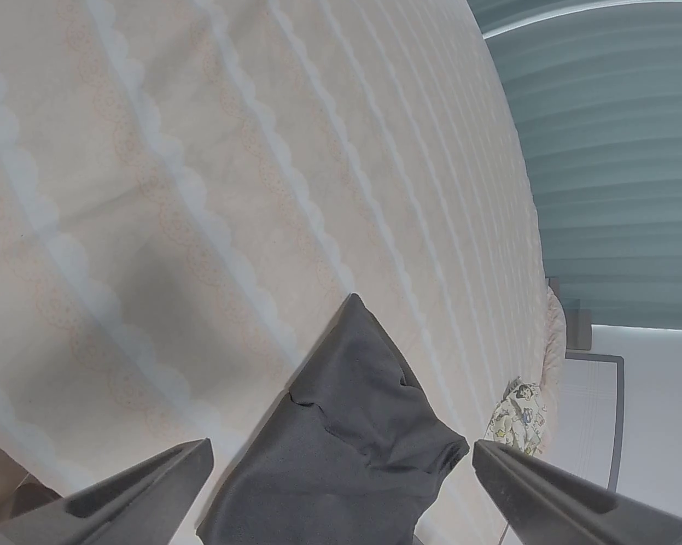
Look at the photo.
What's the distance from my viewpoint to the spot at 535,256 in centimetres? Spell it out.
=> one hundred two centimetres
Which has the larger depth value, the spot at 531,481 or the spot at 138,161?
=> the spot at 138,161
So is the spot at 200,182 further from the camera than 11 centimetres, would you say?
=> yes
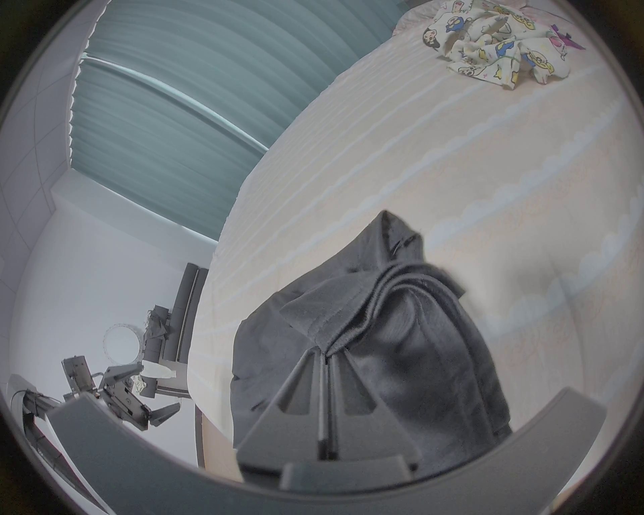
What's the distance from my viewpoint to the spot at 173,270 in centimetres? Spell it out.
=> one hundred eighty centimetres
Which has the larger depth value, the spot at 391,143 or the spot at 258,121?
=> the spot at 258,121
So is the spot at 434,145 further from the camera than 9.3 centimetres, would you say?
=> yes
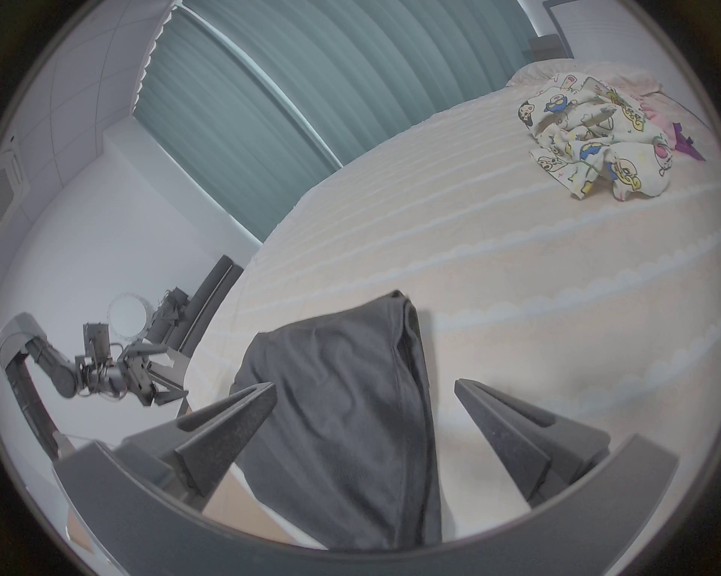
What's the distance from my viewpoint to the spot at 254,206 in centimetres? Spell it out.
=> one hundred ninety-four centimetres
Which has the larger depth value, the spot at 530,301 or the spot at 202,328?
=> the spot at 202,328
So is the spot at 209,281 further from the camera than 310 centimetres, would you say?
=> no
